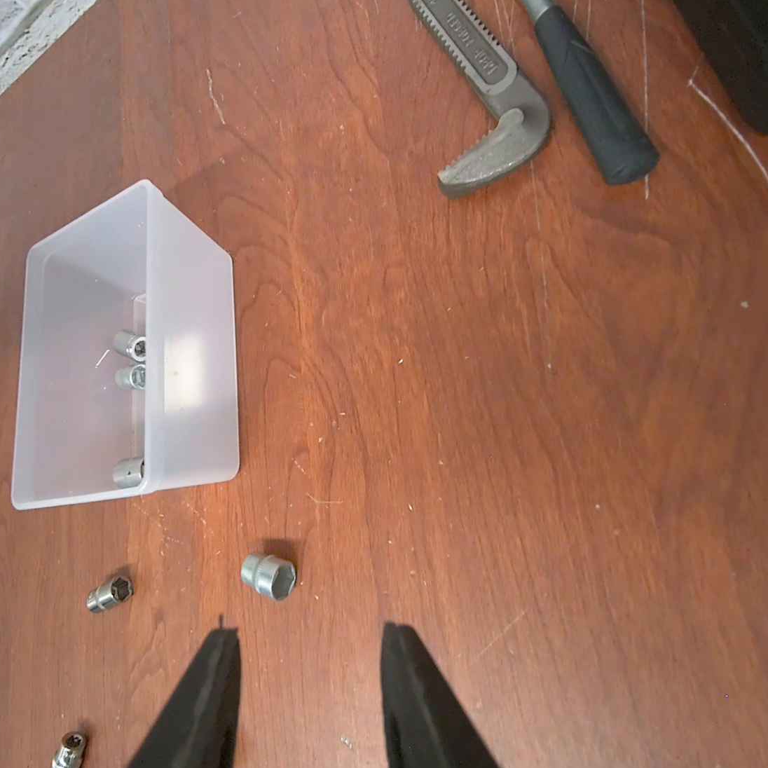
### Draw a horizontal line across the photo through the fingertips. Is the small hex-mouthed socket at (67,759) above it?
No.

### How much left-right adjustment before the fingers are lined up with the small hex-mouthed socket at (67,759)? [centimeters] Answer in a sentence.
Seen from the wrist camera, the small hex-mouthed socket at (67,759) is offset from the fingertips by 15.3 cm left.

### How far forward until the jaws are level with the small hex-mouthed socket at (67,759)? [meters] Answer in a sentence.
The fingertips would come level with the small hex-mouthed socket at (67,759) after a forward move of 0.101 m.

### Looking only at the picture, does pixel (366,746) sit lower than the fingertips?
Yes.

